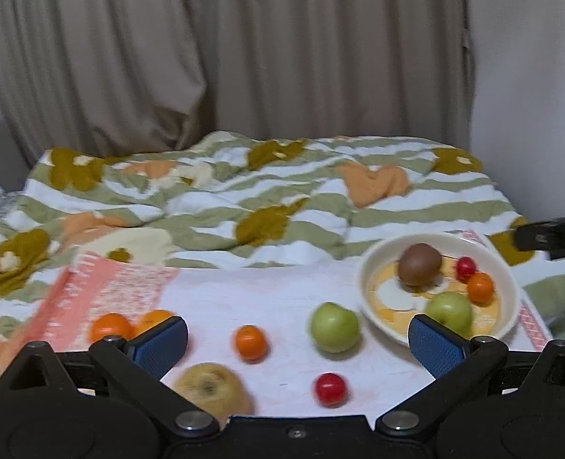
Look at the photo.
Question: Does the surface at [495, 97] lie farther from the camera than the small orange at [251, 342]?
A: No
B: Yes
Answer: B: Yes

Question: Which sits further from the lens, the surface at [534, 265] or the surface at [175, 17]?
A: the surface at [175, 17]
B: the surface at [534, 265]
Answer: A: the surface at [175, 17]

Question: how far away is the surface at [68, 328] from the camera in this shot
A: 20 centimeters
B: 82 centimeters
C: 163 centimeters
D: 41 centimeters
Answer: D: 41 centimeters

